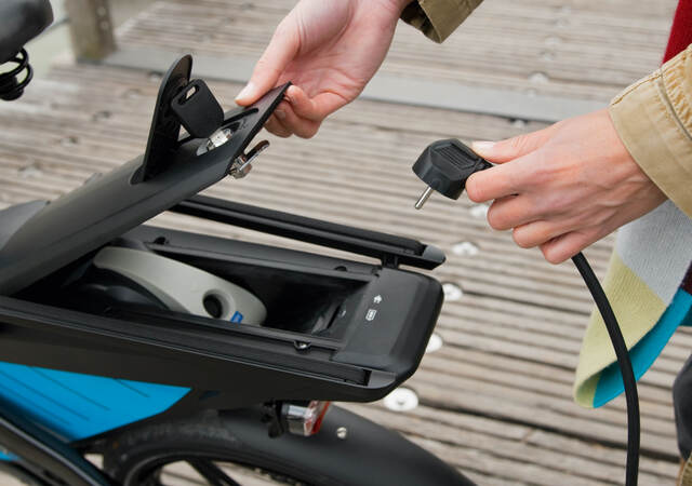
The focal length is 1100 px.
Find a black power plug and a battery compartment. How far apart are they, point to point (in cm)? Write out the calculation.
Black power plug: at (447, 169), depth ≈ 58.2 cm
Battery compartment: at (257, 278), depth ≈ 67.7 cm
Offset in the image plane ≈ 12.4 cm
Depth offset = 67.7 − 58.2 = 9.5 cm
Straight-line distance = √(offset in the image plane² + depth offset²) = √(12.4² + 9.5²) = 15.6 cm
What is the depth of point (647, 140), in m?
0.532
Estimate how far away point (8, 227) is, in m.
0.654
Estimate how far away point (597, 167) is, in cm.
54.1
